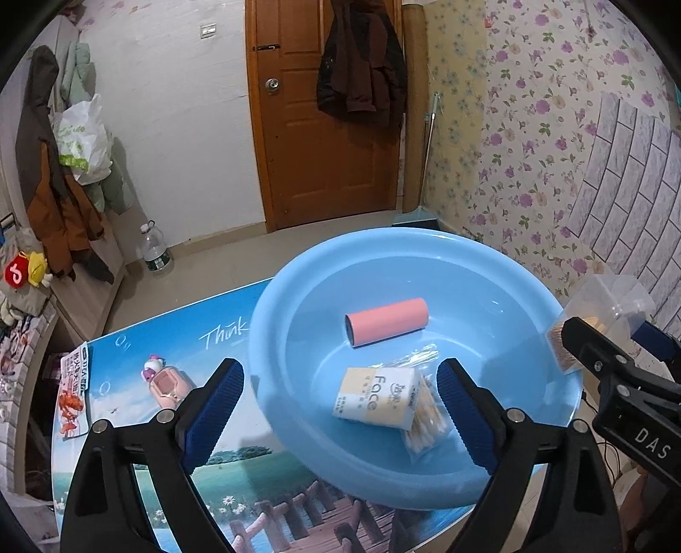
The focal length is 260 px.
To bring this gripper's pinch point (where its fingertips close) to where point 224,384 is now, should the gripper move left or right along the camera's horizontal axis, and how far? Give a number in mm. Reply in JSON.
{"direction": "left", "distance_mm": 44}

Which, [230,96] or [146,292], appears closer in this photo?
[230,96]

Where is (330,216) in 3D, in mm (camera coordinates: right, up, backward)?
(-61, 467, -1658)

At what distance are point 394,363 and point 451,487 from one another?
16.3 cm

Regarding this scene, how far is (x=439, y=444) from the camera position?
0.174 meters

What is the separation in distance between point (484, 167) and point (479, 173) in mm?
45

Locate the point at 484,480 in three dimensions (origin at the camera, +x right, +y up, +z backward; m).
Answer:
(0.069, -0.091, -0.084)

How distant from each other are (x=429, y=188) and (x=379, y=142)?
0.427 metres

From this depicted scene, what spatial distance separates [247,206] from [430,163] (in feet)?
3.719

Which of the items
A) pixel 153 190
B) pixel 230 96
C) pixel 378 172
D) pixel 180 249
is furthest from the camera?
pixel 378 172

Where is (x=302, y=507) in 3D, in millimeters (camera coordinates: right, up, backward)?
(-28, -167, -145)

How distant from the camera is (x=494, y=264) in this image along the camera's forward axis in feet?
0.767

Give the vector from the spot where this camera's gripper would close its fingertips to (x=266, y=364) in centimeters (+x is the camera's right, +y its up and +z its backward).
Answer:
(-4.3, -1.0, -1.6)

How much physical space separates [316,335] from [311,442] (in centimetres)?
13.3

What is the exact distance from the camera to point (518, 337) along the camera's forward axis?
20.3 cm

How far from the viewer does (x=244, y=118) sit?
3.579 feet

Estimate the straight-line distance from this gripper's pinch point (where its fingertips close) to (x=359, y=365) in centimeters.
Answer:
12.6

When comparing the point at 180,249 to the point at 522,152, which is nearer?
the point at 522,152

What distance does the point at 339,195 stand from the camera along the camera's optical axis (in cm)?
158.7

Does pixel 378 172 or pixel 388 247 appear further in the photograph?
pixel 378 172

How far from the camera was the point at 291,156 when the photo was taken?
132.0cm

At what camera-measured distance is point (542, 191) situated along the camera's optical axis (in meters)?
0.767

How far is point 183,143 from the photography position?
1.038m

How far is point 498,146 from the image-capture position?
899 millimetres

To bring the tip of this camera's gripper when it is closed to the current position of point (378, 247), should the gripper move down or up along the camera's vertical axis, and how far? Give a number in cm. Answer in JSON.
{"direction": "up", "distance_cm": 7.7}

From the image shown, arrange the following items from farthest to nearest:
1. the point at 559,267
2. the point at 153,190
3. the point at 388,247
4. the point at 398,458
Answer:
the point at 153,190 → the point at 559,267 → the point at 388,247 → the point at 398,458

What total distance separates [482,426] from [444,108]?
5.099 ft
